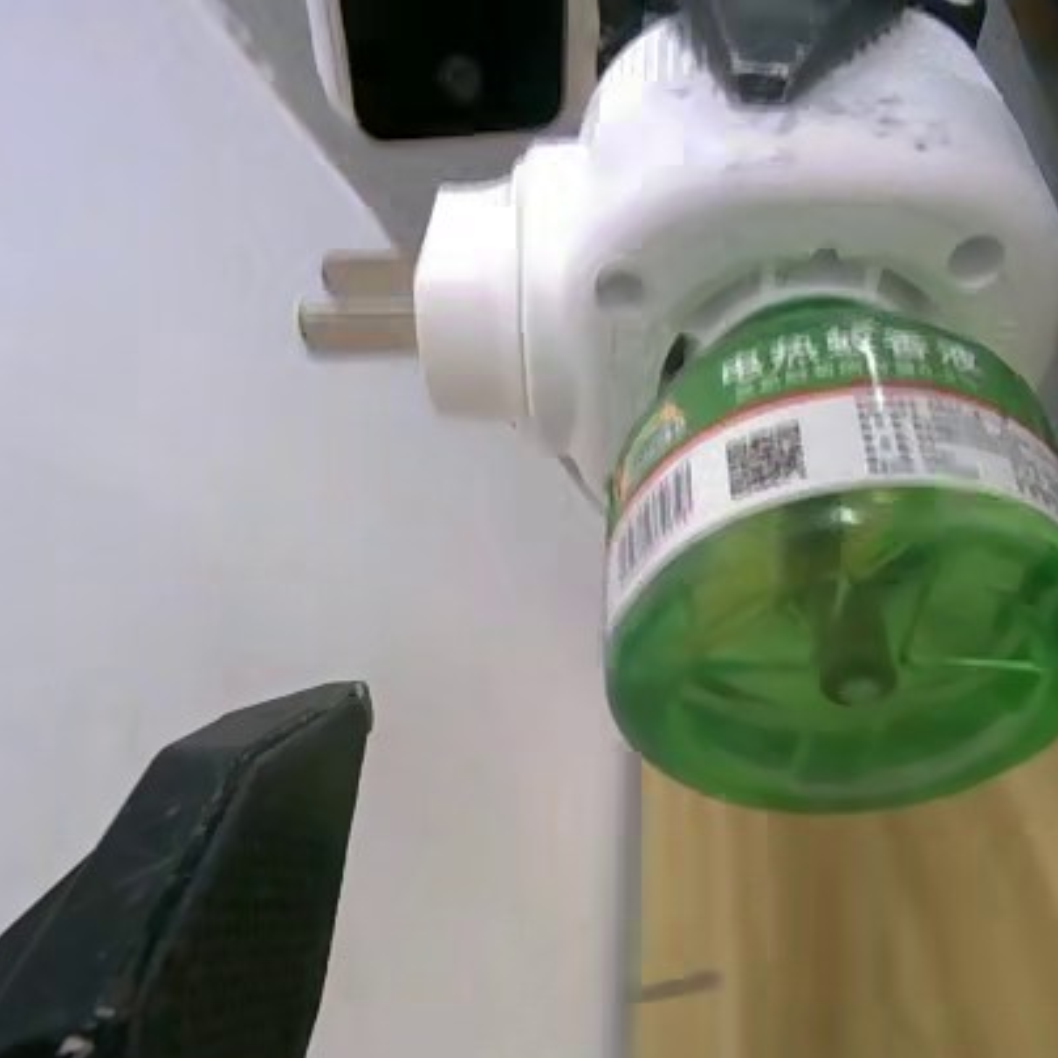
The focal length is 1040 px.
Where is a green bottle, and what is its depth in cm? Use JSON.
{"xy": [860, 601], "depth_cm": 8.4}
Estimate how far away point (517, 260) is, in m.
0.11
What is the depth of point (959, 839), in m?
0.43
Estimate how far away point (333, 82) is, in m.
0.17
